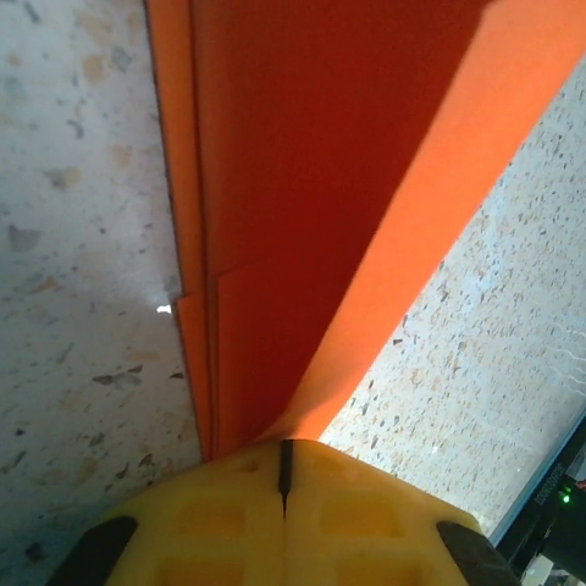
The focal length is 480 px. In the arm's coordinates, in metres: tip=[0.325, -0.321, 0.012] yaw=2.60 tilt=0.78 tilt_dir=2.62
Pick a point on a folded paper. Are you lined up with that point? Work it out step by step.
Folded paper: at (303, 183)
Spot straight below the gripper: (274, 459)
Gap right in the picture ≈ -0.009 m (measured in the arm's xy plane; from this camera angle, the point appears right of the landing spot)
Gap up in the picture ≈ 0.059 m
Picture right, in the arm's axes = (cos(yaw), sin(yaw)) = (cos(2.60), sin(2.60)) = (-0.857, 0.516)
Picture up, in the arm's axes = (-sin(yaw), cos(yaw)) = (-0.516, -0.857)
Move = gap right × picture right + gap up × picture up = -0.009 × (-0.857, 0.516) + 0.059 × (-0.516, -0.857) = (-0.023, -0.055) m
Target = tip + move = (0.325, -0.321) + (-0.023, -0.055) = (0.302, -0.376) m
Distance to move = √((-0.023)² + (-0.055)²) = 0.060 m
Lined up (within 0.02 m)? 0.060 ≥ 0.02, so no
